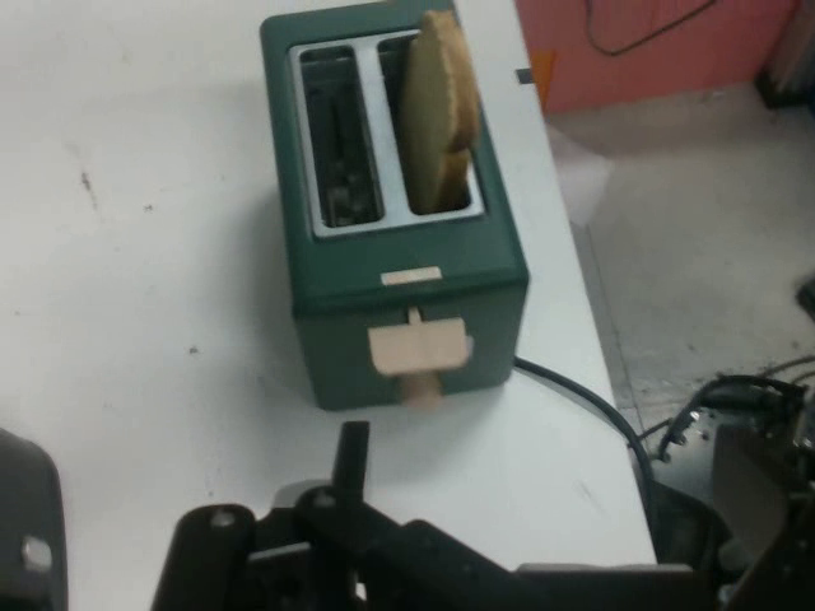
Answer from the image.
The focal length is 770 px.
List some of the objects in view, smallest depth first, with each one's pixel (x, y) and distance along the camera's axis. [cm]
1. green toaster: [392, 303]; 39.8 cm
2. bread slice: [438, 120]; 42.2 cm

